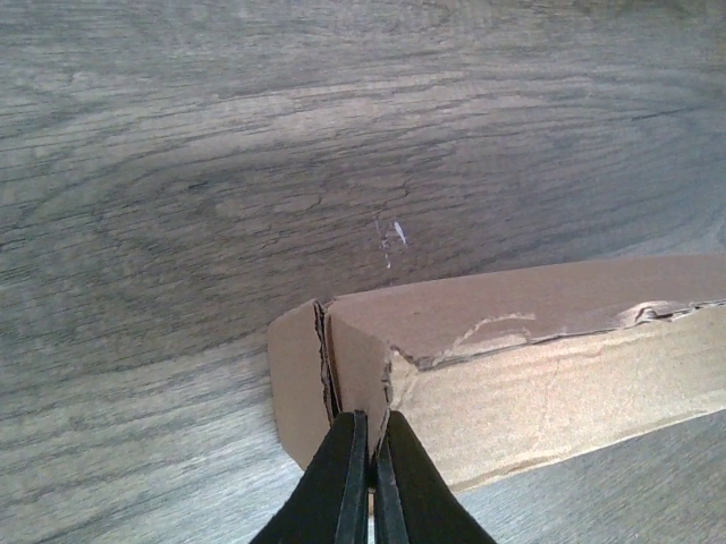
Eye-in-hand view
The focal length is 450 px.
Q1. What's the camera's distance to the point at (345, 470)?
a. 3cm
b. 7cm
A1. b

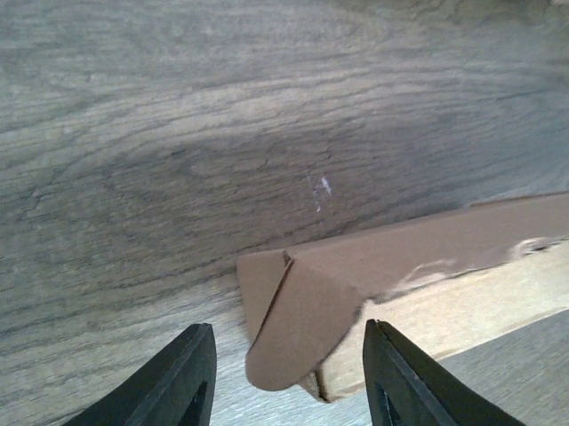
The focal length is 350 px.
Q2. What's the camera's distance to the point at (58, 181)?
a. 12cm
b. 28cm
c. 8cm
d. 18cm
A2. d

